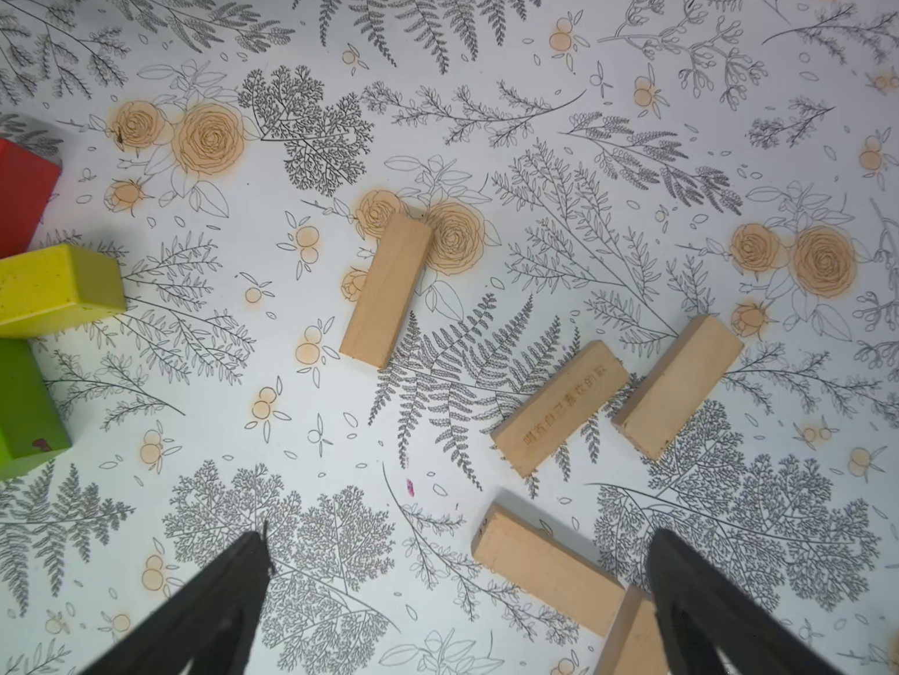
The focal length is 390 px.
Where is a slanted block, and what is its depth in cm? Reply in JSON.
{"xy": [2, 193], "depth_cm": 19.7}
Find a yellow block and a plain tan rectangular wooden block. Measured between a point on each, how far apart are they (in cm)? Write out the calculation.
Yellow block: at (36, 292), depth ~ 18.6 cm
Plain tan rectangular wooden block: at (405, 244), depth ~ 20.8 cm
Gap in the image plane ~ 17.6 cm
Depth gap = 20.8 - 18.6 = 2.2 cm
Distance = sqrt(gap in the image plane**2 + depth gap**2) = sqrt(17.6**2 + 2.2**2) = 17.7 cm
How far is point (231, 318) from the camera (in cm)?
21.6
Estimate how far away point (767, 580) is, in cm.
21.0
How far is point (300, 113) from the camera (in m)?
0.23
